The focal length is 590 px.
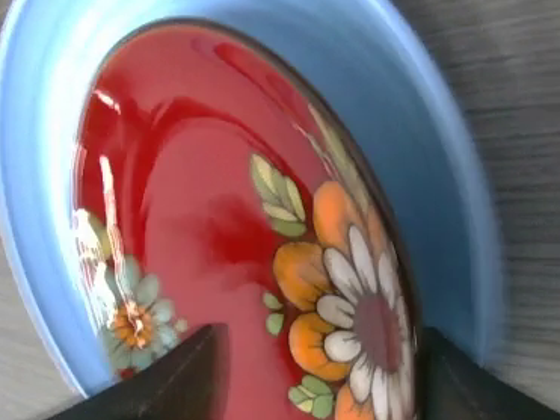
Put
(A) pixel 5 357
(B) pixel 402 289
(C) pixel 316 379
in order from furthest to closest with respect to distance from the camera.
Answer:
(A) pixel 5 357 → (C) pixel 316 379 → (B) pixel 402 289

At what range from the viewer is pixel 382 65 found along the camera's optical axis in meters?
0.14

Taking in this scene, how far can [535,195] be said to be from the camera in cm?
13.6

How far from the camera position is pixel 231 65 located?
0.14m

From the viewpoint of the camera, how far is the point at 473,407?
0.09 metres

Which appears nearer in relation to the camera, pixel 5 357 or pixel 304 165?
pixel 304 165

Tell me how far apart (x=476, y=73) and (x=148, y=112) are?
87mm

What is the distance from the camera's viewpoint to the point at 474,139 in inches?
5.64

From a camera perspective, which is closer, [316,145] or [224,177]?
[316,145]

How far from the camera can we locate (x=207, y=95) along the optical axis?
0.490ft

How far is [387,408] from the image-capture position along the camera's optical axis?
130 mm

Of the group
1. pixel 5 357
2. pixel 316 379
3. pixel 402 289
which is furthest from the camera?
pixel 5 357

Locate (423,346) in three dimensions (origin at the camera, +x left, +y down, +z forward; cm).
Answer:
(-3.1, 3.0, 12.4)

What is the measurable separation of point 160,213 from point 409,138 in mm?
78

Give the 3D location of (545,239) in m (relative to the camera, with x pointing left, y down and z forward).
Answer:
(-0.064, 0.007, 0.136)

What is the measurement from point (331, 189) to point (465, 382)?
50 mm

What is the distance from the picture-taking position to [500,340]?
150 millimetres

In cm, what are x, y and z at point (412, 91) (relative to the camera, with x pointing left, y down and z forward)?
(-3.0, -2.6, 13.4)

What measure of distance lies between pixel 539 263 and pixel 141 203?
114 millimetres

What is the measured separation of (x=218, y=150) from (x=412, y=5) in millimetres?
60

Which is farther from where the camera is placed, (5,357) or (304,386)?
(5,357)

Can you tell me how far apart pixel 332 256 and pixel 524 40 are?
0.211 ft

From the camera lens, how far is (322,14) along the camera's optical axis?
142 millimetres
